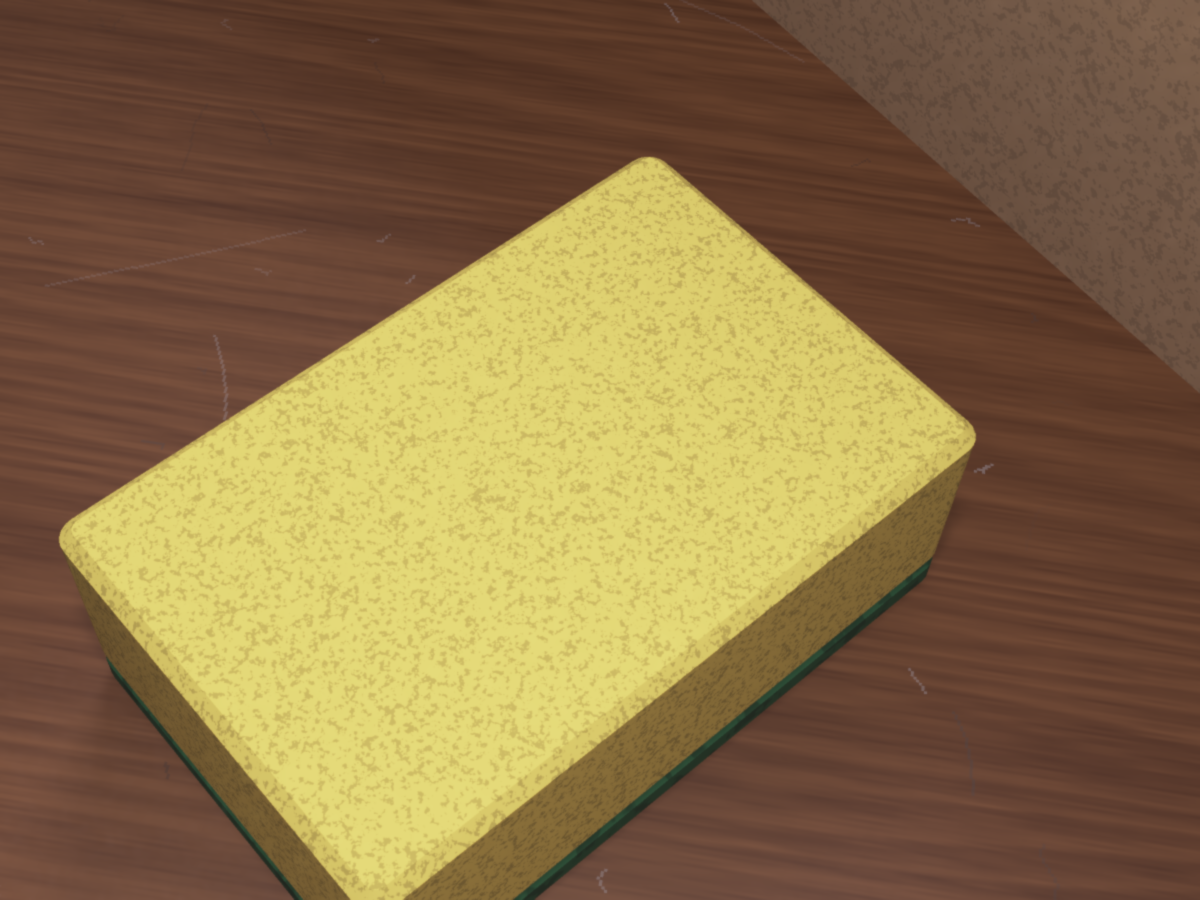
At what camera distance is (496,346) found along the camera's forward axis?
0.873 feet

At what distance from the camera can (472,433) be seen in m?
0.26

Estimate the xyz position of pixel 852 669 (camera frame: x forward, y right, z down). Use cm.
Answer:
(28.4, 3.9, 3.4)

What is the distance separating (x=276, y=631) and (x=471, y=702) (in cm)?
2.7

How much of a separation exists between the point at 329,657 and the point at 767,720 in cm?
7.4

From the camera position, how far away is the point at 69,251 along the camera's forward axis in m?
0.33

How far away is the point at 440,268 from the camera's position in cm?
32.5

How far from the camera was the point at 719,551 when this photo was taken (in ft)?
0.81

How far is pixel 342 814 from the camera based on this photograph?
226 millimetres

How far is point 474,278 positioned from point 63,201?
98mm

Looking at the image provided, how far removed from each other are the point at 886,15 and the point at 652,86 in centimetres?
4.6

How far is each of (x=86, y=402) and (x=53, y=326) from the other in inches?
0.69

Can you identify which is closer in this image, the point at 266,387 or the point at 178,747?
the point at 178,747

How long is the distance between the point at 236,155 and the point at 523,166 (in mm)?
52

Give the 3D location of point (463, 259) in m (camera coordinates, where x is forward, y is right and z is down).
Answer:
(0.327, -0.024, -0.033)

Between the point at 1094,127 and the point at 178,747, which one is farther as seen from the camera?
the point at 1094,127

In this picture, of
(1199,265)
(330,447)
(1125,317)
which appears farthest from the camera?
(1125,317)

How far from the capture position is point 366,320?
318 millimetres

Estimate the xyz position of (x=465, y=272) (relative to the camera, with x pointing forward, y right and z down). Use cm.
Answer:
(27.4, -2.0, -2.6)

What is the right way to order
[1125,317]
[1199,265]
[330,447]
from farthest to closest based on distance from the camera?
[1125,317], [1199,265], [330,447]

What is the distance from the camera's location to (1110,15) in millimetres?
287

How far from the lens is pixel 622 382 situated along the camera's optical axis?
0.26 metres

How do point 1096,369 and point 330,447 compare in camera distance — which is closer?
point 330,447
